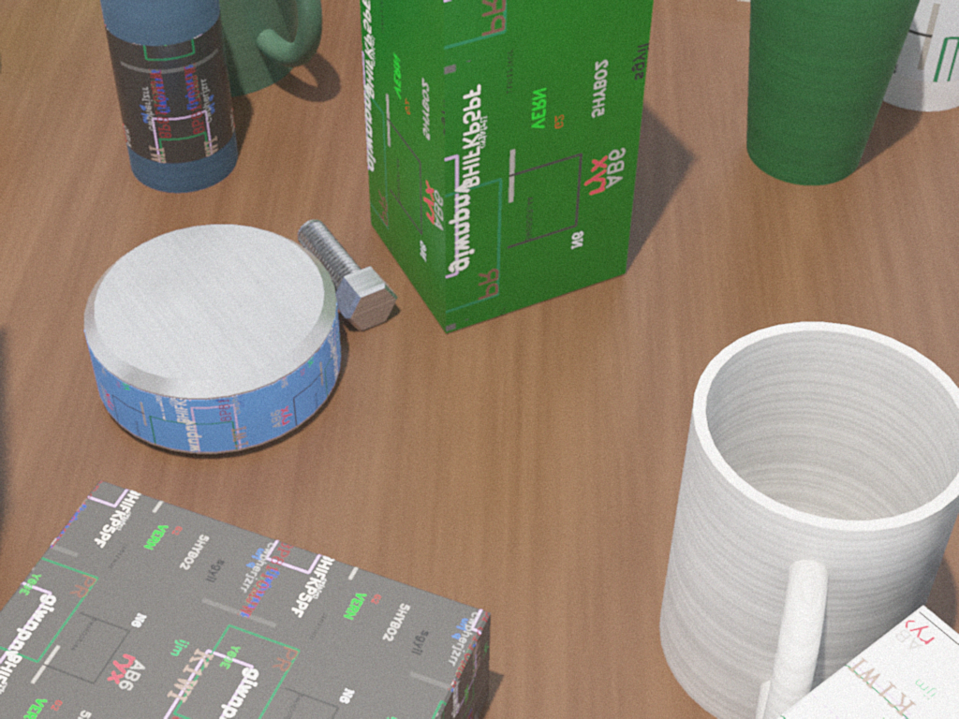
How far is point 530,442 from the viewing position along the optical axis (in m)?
0.536

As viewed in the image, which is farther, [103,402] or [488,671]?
[103,402]

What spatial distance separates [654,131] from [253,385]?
0.765ft

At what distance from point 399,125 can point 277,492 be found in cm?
13.3

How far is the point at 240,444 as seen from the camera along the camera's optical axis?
0.524 meters

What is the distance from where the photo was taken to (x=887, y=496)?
46.4cm

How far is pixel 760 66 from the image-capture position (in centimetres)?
60.7

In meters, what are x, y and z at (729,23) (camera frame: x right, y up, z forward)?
(0.113, 0.152, 0.716)

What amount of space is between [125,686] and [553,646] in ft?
0.430

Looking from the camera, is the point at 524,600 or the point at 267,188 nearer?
the point at 524,600

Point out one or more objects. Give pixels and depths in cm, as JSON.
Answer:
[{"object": "can", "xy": [213, 338], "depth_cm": 51.9}]

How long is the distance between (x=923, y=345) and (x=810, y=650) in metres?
0.218

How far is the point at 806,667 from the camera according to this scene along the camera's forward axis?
0.382 meters

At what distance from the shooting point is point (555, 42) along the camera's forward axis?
1.651 ft

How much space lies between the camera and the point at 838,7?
1.853ft

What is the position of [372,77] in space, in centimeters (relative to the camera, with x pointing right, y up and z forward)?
(-3.8, 9.9, 55.6)

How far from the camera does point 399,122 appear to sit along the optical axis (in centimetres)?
54.4

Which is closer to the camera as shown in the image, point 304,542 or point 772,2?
point 304,542
